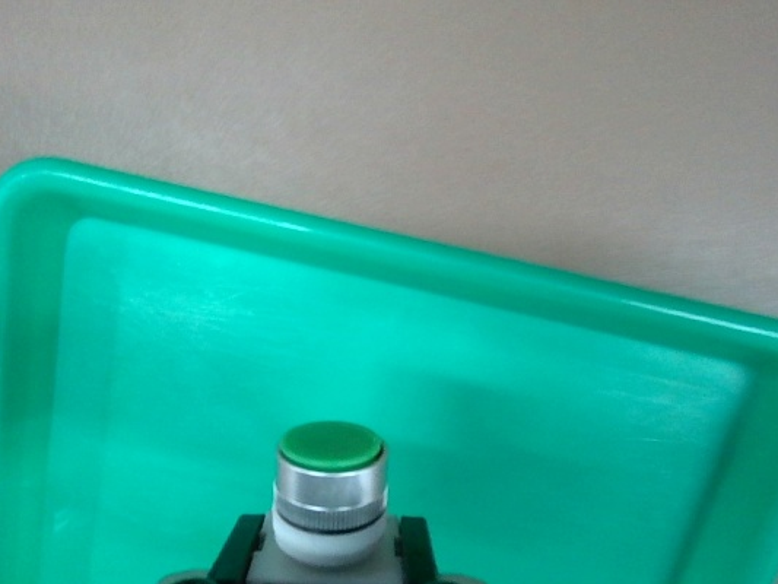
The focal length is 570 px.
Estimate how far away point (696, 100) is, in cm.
21.6
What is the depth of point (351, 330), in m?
0.245
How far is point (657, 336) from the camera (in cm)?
23.1
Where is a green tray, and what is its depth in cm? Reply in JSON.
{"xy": [610, 448], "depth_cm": 24.9}
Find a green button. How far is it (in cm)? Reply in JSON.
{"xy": [324, 446], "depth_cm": 13.9}
